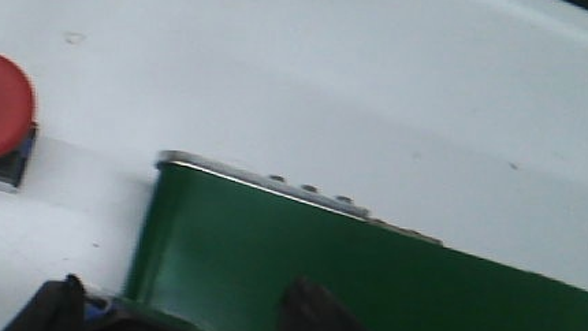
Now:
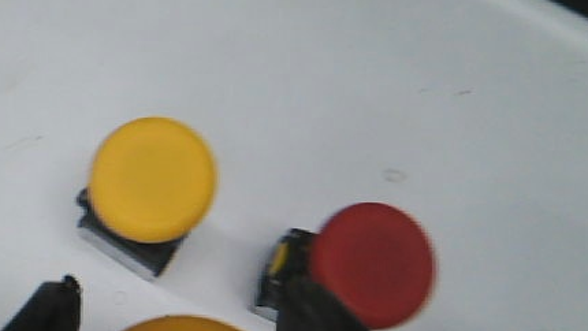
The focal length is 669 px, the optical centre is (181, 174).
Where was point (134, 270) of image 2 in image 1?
out of view
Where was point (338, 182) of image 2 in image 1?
[19, 49]
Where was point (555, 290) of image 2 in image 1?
[222, 123]
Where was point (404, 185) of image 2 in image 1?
[83, 45]
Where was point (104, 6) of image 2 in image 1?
out of view
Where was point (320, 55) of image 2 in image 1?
out of view
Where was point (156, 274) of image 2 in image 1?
out of view
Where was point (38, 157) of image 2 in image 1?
out of view
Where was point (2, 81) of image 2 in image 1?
out of view
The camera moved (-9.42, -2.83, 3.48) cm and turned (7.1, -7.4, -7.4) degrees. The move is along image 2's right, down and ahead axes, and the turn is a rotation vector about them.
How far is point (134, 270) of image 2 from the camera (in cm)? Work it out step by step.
Same point in image 1: out of view, so can't triangulate
Depth ~ 25.4 cm
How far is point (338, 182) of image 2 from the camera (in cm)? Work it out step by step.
Same point in image 1: (19, 49)
Lens distortion: small
Corrected for the turn = (19, 49) rotated by (-7.1, 7.4, 7.4) degrees = (121, 121)
Disparity in x = 121 - 338 = -217 px
Pixels from centre = 121 - 181 = -60 px
Depth = (focal length * move right - pixels from centre * move ahead) / disparity = (669 * (-9.42) - (-60) * 3.48) / (-217) = (-6301.98 - (-208.8)) / (-217) = -6093.18 / (-217) = 28.1 cm
